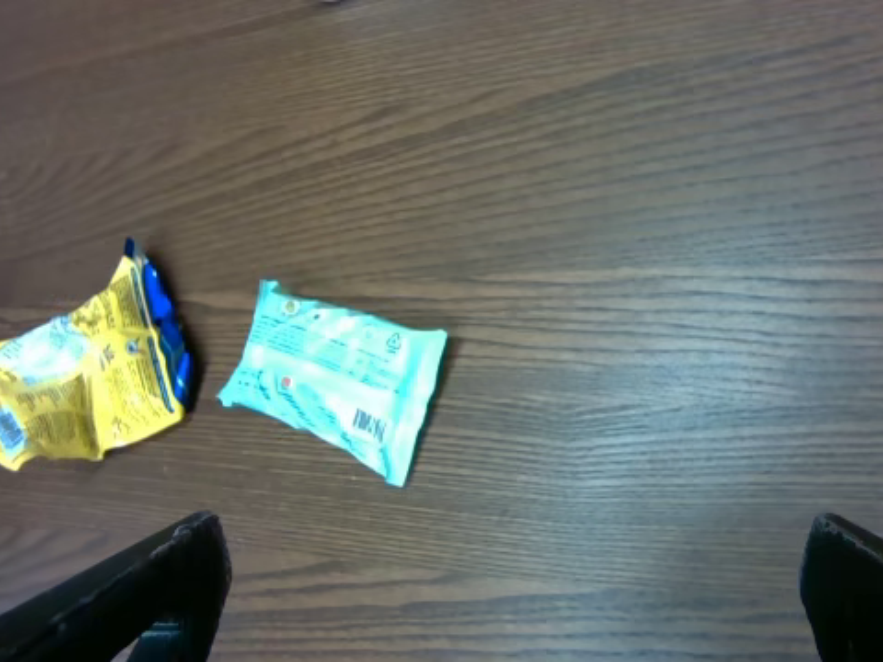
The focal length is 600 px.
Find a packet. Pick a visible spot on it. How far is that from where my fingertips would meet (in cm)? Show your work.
Where the fingertips would meet: at (510, 547), depth ≈ 9.5 cm
Packet: at (339, 368), depth ≈ 33.6 cm
Ahead = object depth − fingertip depth = 33.6 − 9.5 = 24.1 cm
Right of the fingertips ≈ -9.6 cm
Down from the fingertips ≈ -1.2 cm
Total distance = √(ahead² + right² + down²) = √(24.1² + (-9.6)² + (-1.2)²) = 26.0 cm
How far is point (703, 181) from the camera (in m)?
0.32
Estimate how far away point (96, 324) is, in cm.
39.8
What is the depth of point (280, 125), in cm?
41.9
